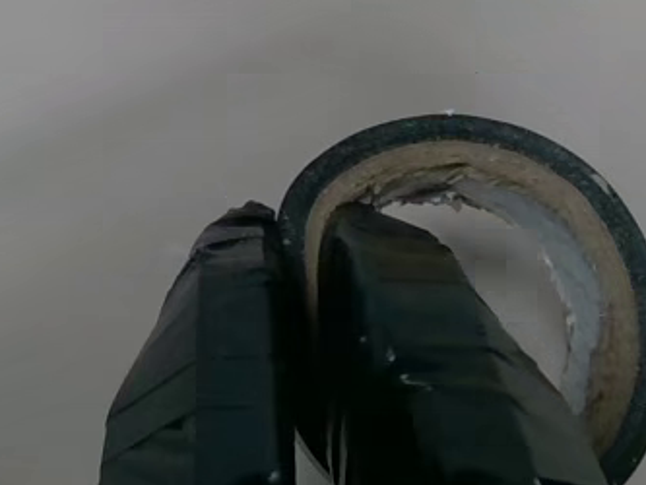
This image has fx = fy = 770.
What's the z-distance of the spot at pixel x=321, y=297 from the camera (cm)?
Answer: 8.2 centimetres
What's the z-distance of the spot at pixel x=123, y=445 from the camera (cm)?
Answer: 6.1 centimetres
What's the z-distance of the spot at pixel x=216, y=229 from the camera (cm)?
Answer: 8.3 centimetres
